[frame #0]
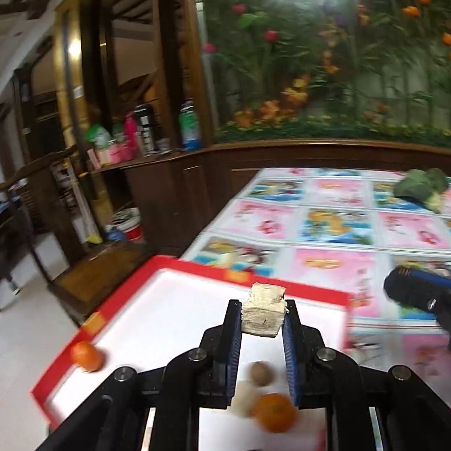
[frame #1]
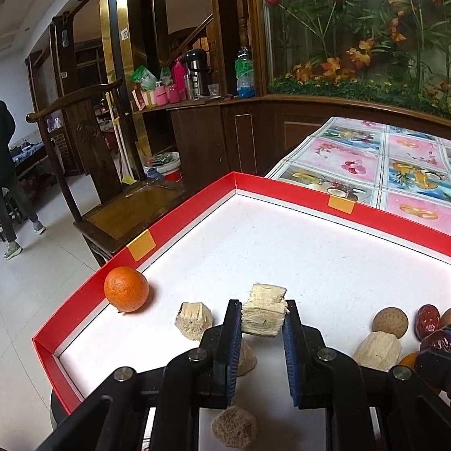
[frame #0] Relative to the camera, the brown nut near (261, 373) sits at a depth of 18.1cm.
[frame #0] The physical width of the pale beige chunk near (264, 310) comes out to 1.9cm.
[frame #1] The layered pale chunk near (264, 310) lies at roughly 10.5cm from the camera.
